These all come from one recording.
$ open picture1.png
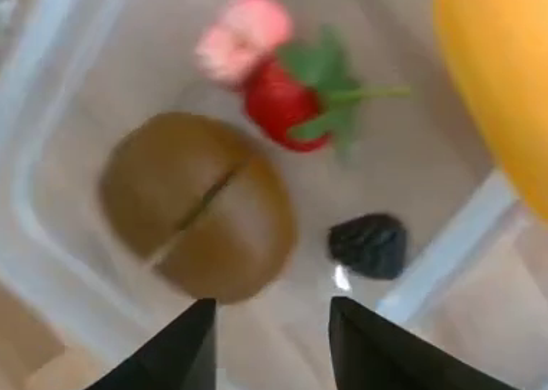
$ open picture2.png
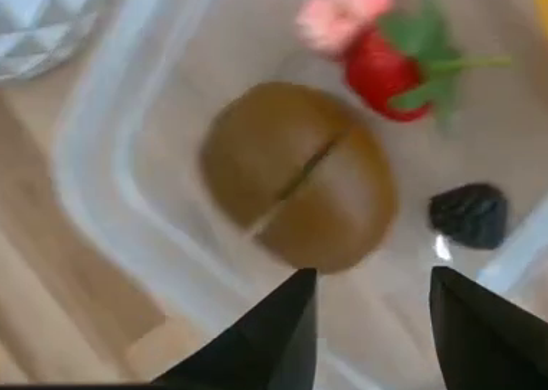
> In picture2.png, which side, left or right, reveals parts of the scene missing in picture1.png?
left
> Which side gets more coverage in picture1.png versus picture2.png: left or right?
right
